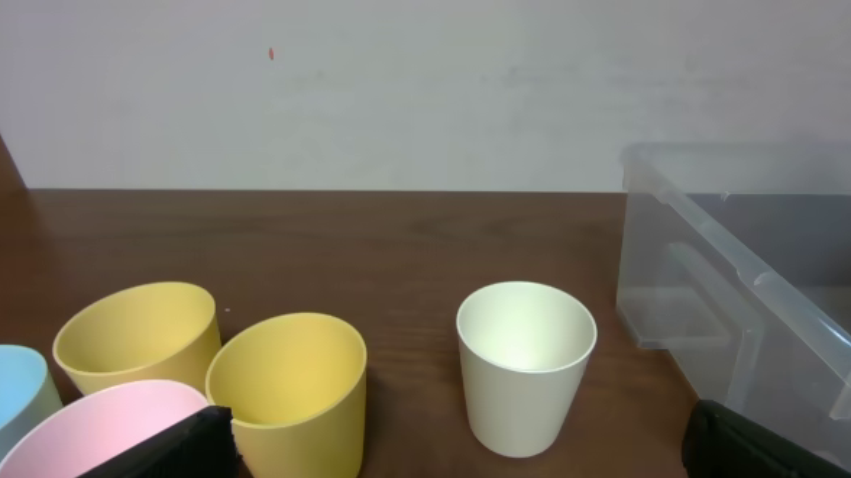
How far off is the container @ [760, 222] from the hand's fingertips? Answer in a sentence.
Distance is 0.383 m.
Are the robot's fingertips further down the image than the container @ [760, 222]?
Yes.
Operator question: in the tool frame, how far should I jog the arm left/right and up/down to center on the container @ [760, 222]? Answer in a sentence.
It's 0.251 m right and 0.065 m down in the gripper's frame.
